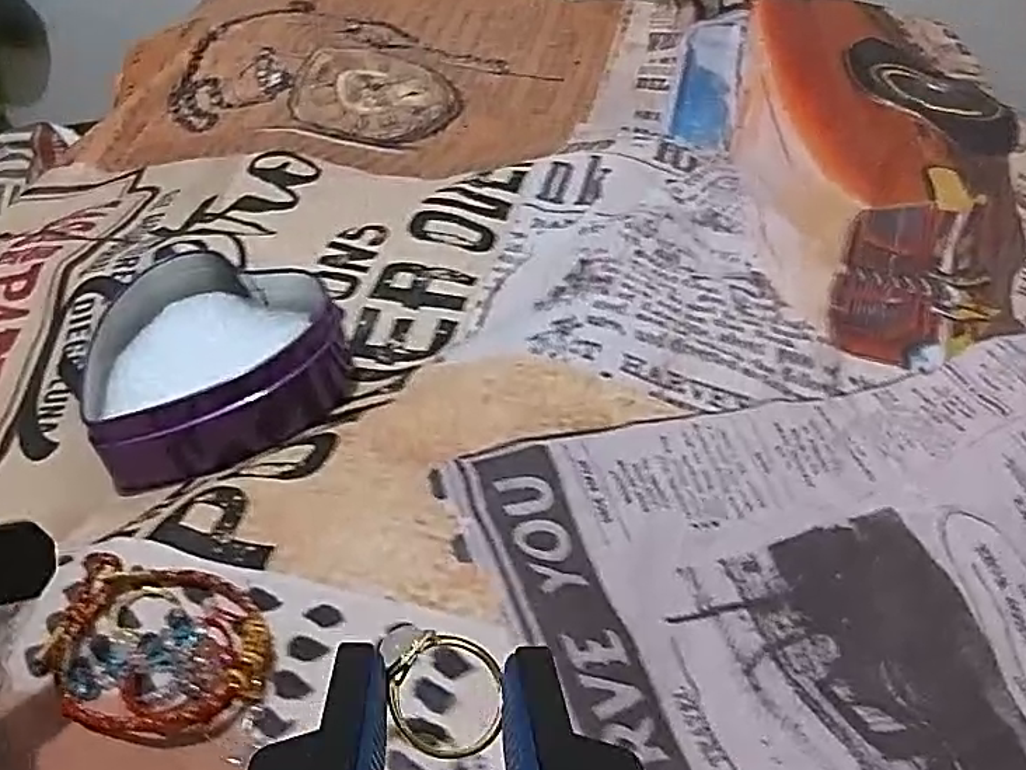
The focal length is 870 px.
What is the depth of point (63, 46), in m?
1.525
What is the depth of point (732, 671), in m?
0.212
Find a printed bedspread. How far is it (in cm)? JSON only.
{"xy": [764, 386], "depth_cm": 29.4}
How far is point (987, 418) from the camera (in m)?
0.279
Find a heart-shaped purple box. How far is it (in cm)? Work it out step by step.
Pixel: (188, 436)
Edges: (84, 414), (331, 302)
Size in pixels = √((331 - 84)² + (414 - 302)²) = 271 px
True size ≈ 9.9 cm
Distance = focal length × true size / size in pixels = 870 × 9.9 / 271 = 31.8 cm
